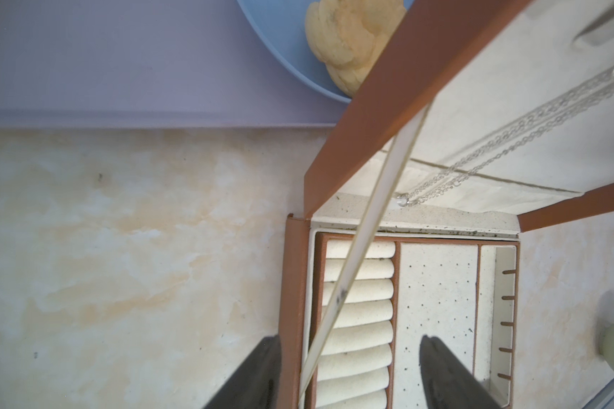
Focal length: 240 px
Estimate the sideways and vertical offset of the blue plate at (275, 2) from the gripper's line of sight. Left 53 mm, up 137 mm.
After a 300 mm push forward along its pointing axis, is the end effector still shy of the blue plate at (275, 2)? No.
